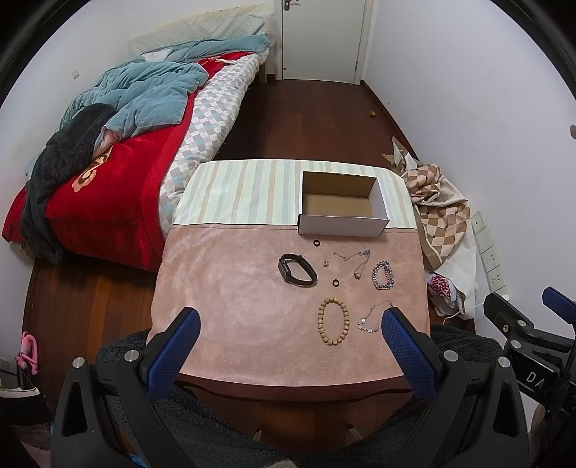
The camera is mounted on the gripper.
Measured from the camera, is the point at (294, 102) farther than the point at (260, 156)?
1: Yes
2: No
1
Give me the depth of the point at (428, 146).
1: 105 cm
2: 221 cm
1
How far off is the point at (115, 173) from whoever took this picture?
1: 195 cm
2: 49 cm
3: 78 cm
4: 123 cm
2
Can you tell how far the point at (158, 188) is from the camera?
1: 32 cm
2: 22 cm
3: 48 cm
3
Tell me the distance between the point at (294, 102) and the point at (260, 156).
1: 182 cm
2: 38 cm
3: 17 cm
4: 83 cm
4
Between the point at (158, 188) and the point at (115, 173), how far is it?
1: 21 cm
2: 35 cm
1
If I'm looking through this camera, how far away is the point at (273, 221)?
1: 30 cm
2: 49 cm
3: 80 cm
2
What's the depth to the point at (156, 367)?
1: 6 cm
2: 2 cm
3: 3 cm
4: 12 cm
1
